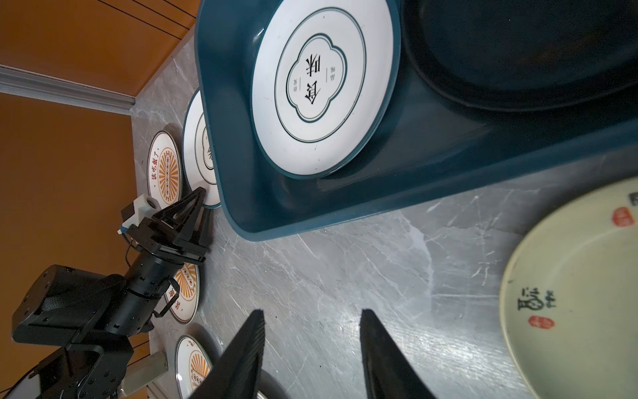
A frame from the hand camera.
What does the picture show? A wrist camera view of a grey marbled table with a dark teal bin holding a white plate and a black dish, more plates around it, and another robot arm at the left.
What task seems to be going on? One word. Sorting
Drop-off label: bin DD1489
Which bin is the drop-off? The drop-off is bin DD1489.
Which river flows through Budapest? The Danube
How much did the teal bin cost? The photo can't show what the bin cost, so I can't tell.
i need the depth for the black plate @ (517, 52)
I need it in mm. 127 millimeters.
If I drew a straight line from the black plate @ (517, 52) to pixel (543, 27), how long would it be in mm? 15 millimeters.
